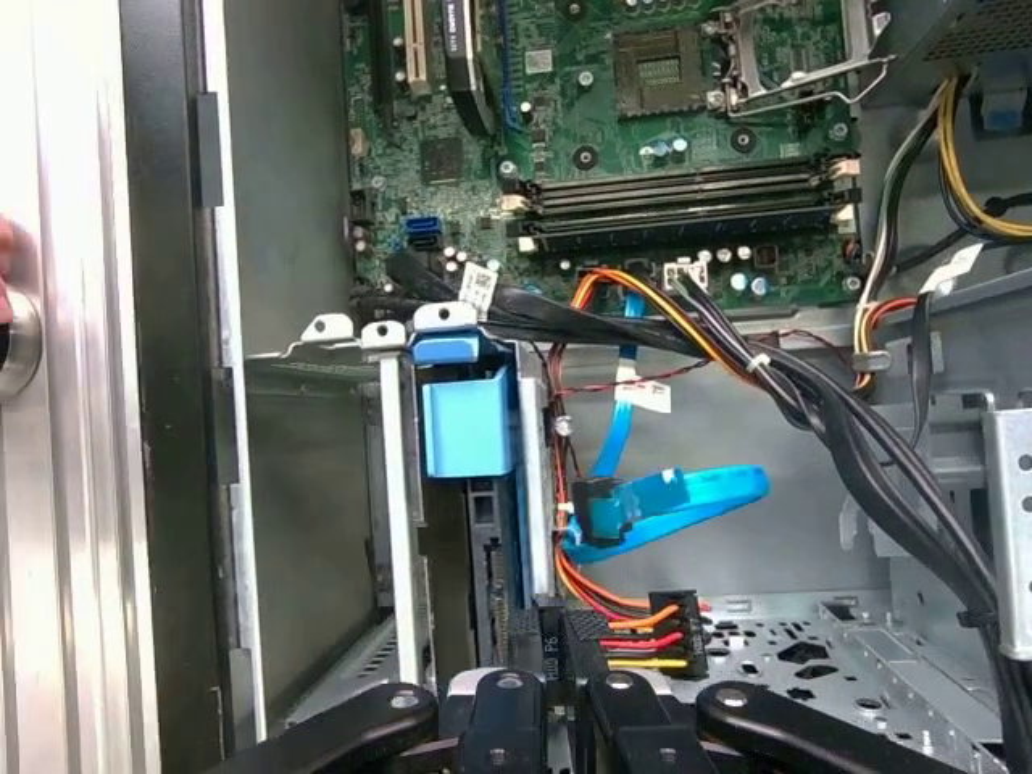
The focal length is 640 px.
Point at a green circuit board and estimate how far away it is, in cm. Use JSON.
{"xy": [568, 52], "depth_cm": 31.6}
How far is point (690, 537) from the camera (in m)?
0.322
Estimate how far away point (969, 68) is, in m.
0.274
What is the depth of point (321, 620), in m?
0.256
